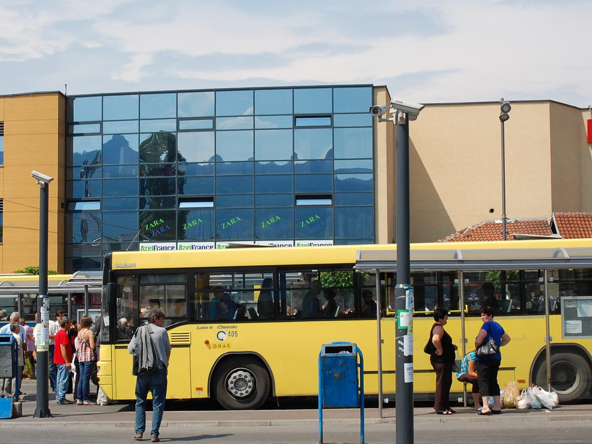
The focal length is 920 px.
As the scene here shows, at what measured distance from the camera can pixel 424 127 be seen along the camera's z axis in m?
46.9

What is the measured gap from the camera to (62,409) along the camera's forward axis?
17.6 metres

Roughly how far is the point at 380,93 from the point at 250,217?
861 centimetres

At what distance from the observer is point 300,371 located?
1647 centimetres

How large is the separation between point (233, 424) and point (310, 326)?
2615mm

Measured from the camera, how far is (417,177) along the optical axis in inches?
1860

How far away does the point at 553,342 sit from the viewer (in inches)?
642

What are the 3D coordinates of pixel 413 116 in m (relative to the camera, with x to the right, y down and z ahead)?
(1.37, -1.23, 10.76)

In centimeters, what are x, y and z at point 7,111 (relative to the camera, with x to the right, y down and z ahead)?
(-1484, -569, 4680)

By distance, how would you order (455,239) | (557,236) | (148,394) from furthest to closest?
(455,239), (557,236), (148,394)

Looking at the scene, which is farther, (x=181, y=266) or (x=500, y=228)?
(x=500, y=228)

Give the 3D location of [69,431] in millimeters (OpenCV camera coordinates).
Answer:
(-3652, 3377, 14651)

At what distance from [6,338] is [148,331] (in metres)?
5.08

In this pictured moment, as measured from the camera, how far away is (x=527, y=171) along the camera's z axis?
4612cm

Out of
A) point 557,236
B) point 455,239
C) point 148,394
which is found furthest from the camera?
point 455,239

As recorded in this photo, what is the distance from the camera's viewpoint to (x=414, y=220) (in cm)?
4732

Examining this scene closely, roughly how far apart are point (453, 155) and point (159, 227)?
15.2 meters

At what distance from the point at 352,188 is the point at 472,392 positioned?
2780 centimetres

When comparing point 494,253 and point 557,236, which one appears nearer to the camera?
point 494,253

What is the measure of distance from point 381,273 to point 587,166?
34.6 m

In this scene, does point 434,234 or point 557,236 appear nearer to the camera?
point 557,236

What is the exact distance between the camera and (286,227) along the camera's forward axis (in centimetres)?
4384

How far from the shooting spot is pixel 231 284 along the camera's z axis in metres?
16.7
